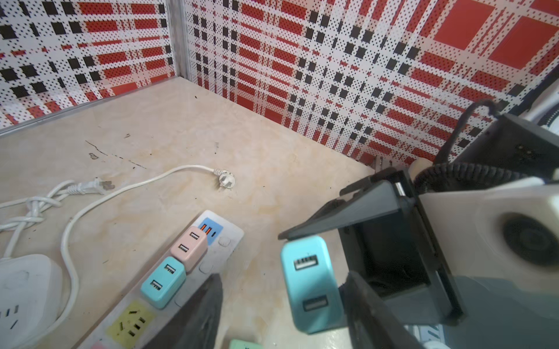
(1) Estimate the offset from the camera to the plug in millimeters, expressed along x right, y down, z forward.
Solution: (14, 52, 98)
(2) From the gripper camera's point of view, where exactly is the free yellow socket? Please answer with x, y, z in millimeters using the axes x right, y down, z forward.
Solution: (-171, 158, 220)
(3) Please provide the camera-relative position of the white strip as an (x, y, z) triple in millimeters, using the convention x right, y down, z forward.
Solution: (-91, 101, 303)
